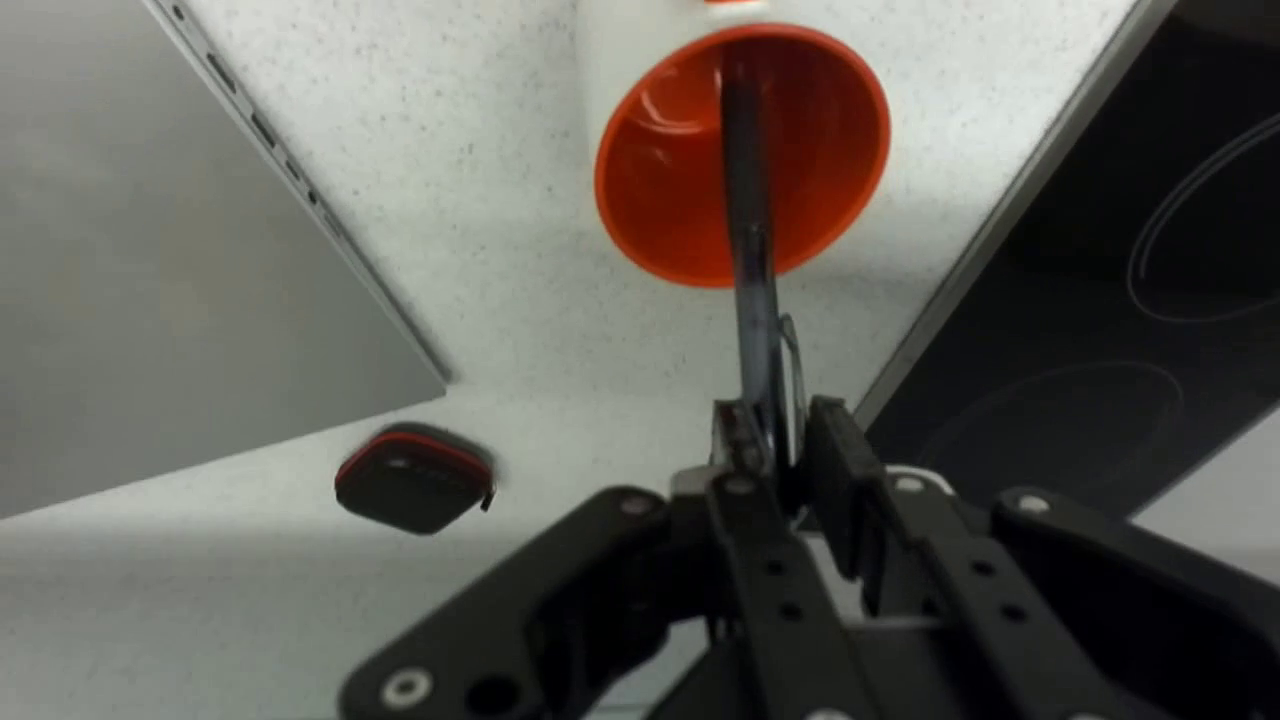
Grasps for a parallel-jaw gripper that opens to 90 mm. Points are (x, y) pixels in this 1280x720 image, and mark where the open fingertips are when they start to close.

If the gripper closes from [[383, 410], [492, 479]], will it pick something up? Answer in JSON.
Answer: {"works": true}

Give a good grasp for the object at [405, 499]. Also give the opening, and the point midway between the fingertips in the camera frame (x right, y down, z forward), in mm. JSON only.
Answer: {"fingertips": [[324, 480], [437, 415]], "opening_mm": 90, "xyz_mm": [-150, 49, 418]}

